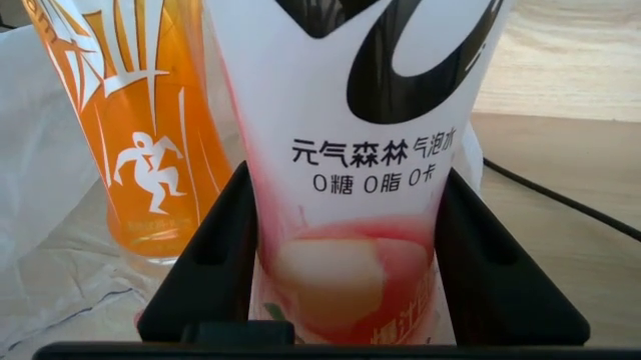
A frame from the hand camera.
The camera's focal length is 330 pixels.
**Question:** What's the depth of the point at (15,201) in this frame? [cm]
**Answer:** 15.9 centimetres.

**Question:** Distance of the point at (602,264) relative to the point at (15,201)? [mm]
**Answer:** 302 millimetres.

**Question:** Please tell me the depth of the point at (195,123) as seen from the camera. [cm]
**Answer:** 14.6 centimetres.

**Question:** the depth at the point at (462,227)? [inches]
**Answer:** 3.5 inches.

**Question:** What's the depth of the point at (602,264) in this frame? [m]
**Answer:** 0.177 metres.

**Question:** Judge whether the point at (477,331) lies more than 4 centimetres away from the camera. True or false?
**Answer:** True.

